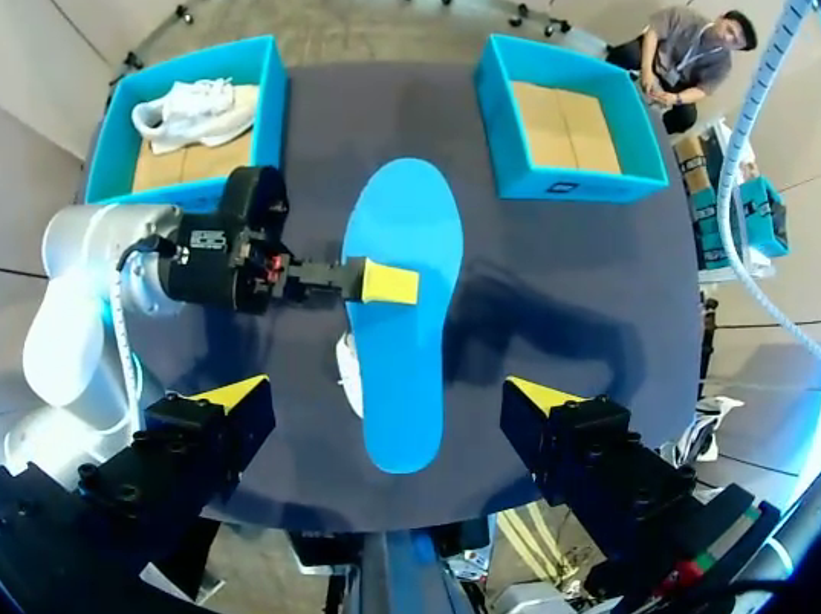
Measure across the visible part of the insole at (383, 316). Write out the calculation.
Physical size: about 6.8 cm
Edge pixels: (347, 316), (445, 316)
Size in the image = 445 - 347 = 98 px
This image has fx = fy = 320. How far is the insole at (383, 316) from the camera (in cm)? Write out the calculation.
Distance from the camera = focal length * physical size / size in the image = 320 * 6.8 / 98 = 22.2 cm
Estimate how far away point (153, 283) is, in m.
0.20
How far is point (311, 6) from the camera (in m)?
1.51
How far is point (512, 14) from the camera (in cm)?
161.3
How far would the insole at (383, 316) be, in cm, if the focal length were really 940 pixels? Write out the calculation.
Distance from the camera = focal length * physical size / size in the image = 940 * 6.8 / 98 = 65.2 cm
